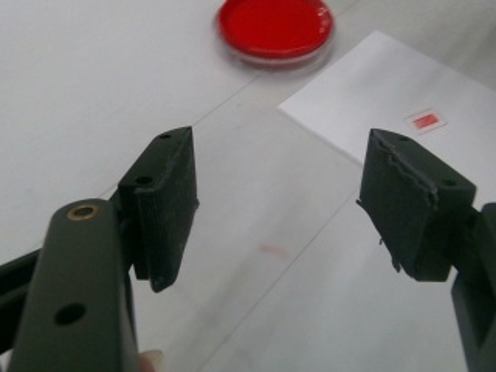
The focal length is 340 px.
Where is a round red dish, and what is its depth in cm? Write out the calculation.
Location: (276, 30)
Opposite edges: (219, 30), (330, 30)
Apparent size = 330 - 219 = 111 px
Actual size ~ 7.1 cm
Distance = focal length * actual size / apparent size = 340 * 7.1 / 111 = 21.7 cm
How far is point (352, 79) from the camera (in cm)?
21.1
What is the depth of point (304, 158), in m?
0.18
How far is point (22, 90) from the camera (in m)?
0.20
